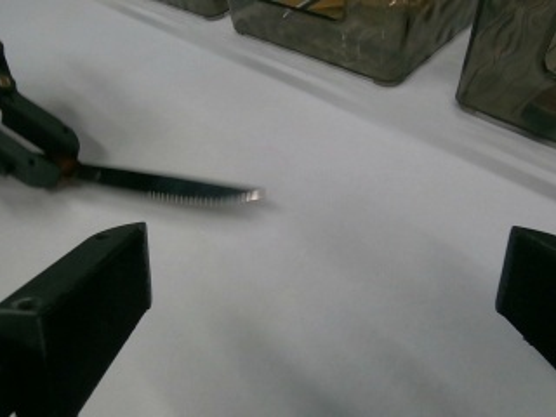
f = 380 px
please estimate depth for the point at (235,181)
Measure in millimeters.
192 mm
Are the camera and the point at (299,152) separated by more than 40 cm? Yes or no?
no
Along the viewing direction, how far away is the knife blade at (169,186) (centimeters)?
18.5 cm
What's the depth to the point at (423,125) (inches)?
7.7 in
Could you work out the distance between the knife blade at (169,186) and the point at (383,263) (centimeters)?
10.6 cm
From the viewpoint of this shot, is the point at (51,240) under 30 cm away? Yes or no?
yes
